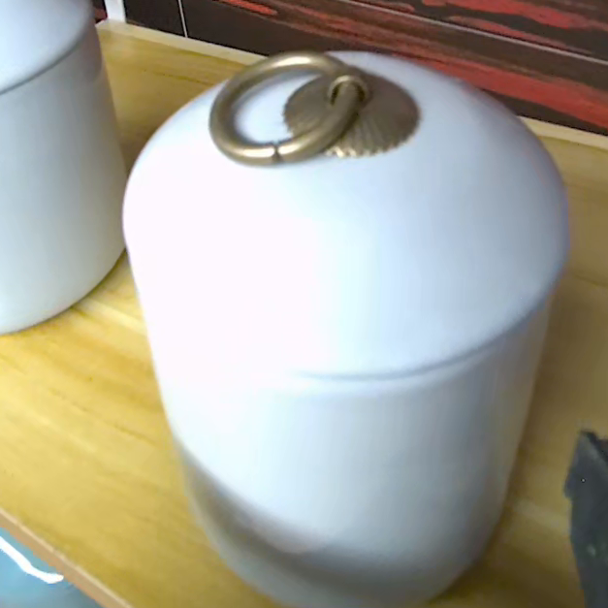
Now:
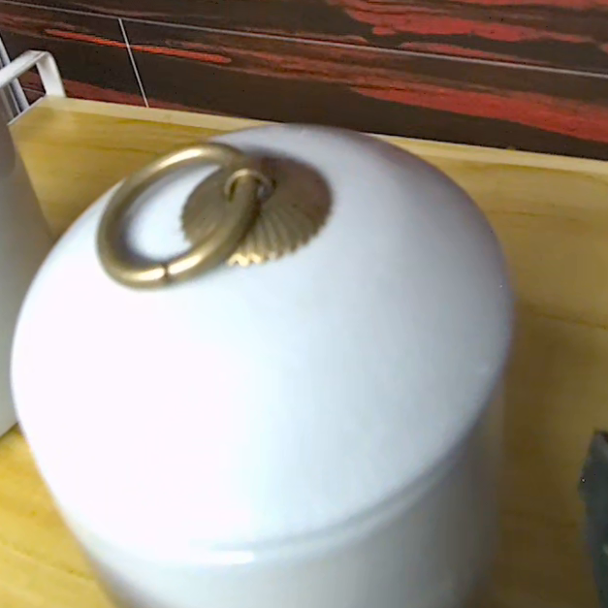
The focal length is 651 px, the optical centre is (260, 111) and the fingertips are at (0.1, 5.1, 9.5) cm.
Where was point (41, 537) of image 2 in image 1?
[95, 399]
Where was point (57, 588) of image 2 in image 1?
[109, 441]
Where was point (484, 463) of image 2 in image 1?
[523, 365]
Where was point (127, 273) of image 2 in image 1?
[237, 150]
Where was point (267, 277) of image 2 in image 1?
[359, 169]
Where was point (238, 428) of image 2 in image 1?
[326, 287]
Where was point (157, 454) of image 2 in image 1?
[252, 301]
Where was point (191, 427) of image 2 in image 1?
[284, 283]
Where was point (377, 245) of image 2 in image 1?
[456, 159]
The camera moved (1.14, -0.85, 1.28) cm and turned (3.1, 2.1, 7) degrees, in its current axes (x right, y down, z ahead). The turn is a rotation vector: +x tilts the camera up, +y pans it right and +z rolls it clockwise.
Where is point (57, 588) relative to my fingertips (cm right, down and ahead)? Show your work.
Match in image 1: (109, 441)
Lens distortion: small, but non-square pixels can throw off triangulation
Depth by eye ≈ 14.5 cm
Right of the camera ≈ -4.5 cm
Down from the camera ≈ 9.9 cm
Offset = (right, down, depth) − fingertips = (-4.5, 9.9, 14.5) − (0.1, 5.1, 9.5) = (-4.6, 4.8, 5.0) cm
Would the fingertips close on that exact spot? no
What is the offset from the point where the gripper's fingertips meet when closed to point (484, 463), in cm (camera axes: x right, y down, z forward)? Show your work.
Match in image 1: (523, 365)
Lens distortion: small
Corrected for the turn = (523, 365) rotated by (-3.1, -2.1, -7) degrees = (532, 369)
Shift in y = 369 − 463 = -94 px
Pixels from centre = 369 − 111 = 258 px
Depth = (focal length × move down − pixels from centre × move ahead) / shift = (651 × (-0.85) − 258 × 1.28) / (-94) = (-553.35 − 330.24) / (-94) = -883.59 / (-94) = 9.4 cm
Right of the camera ≈ 3.2 cm
Down from the camera ≈ 4.7 cm
Offset = (right, down, depth) − fingertips = (3.2, 4.7, 9.4) − (0.1, 5.1, 9.5) = (3.1, -0.4, -0.1) cm
Would the fingertips close on that exact spot? maybe
